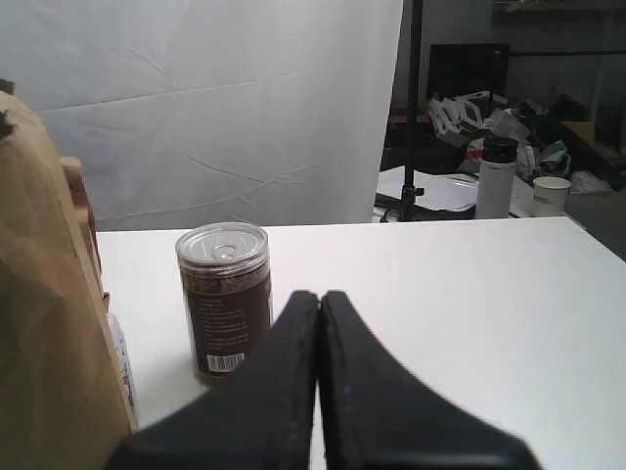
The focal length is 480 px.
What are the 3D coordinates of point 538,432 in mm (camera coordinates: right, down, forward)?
(167, 161, 360)

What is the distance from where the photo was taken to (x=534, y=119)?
2915 mm

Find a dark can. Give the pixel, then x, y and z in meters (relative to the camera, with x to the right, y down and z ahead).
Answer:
[224,300], at (-0.068, 0.066, 0.374)

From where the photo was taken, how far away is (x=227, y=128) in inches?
40.44

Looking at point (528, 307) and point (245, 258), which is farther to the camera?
point (528, 307)

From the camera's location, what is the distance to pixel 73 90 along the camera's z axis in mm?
995

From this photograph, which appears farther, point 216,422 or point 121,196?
point 121,196

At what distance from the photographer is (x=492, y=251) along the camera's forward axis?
0.63m

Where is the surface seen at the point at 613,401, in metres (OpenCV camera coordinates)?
(0.240, 0.149, 0.387)

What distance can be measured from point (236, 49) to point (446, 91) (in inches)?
108.25

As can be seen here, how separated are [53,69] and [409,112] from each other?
71.5cm

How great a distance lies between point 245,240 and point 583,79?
3.47m

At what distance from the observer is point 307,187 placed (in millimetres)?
1080

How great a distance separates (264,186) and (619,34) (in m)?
3.08

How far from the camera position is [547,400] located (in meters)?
0.39

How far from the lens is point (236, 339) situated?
0.39m

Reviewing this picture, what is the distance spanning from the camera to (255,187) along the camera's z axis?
1079mm

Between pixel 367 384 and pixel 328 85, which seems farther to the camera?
pixel 328 85
